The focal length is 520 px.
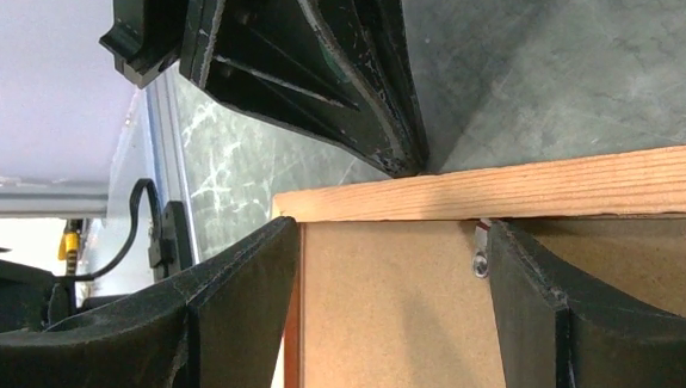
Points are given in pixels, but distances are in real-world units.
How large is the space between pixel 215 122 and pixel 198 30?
0.811ft

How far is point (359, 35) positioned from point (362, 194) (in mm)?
69

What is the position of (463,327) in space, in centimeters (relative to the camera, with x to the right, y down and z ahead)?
(3.9, 4.2, 16.4)

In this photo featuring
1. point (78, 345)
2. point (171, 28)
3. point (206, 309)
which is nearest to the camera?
point (78, 345)

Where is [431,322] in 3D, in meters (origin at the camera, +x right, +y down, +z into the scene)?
(0.030, 0.044, 0.176)

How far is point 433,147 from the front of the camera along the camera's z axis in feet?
0.625

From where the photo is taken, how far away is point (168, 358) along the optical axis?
0.251 ft

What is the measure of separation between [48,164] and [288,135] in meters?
0.493

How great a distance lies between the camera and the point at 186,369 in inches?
3.24

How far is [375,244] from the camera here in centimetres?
20.5

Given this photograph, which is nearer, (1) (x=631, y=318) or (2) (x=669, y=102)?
(1) (x=631, y=318)

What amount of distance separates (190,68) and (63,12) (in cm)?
39.9

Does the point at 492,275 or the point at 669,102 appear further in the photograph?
the point at 492,275

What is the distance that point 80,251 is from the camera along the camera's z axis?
2.771ft

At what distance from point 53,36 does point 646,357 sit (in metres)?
0.576

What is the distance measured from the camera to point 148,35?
15.7 cm

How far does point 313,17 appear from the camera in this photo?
132 millimetres

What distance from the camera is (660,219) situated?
0.112m

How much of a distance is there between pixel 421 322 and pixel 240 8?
0.117m

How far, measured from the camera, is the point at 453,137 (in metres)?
0.181

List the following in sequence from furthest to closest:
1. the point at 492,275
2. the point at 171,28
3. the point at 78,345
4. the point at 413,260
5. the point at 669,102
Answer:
the point at 413,260 > the point at 171,28 > the point at 492,275 > the point at 669,102 > the point at 78,345

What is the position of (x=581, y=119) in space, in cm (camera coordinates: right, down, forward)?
(6.7, -2.1, 13.8)

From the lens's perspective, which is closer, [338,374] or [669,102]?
[669,102]
